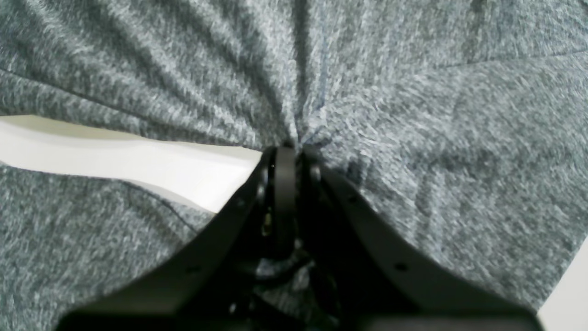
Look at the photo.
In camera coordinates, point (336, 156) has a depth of 111 millimeters.
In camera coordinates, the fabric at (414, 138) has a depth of 122 millimeters.
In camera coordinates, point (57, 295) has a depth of 110 millimeters.
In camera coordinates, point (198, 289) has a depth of 49 millimeters.
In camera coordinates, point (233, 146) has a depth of 113 millimeters.
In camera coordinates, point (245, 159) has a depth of 112 millimeters.
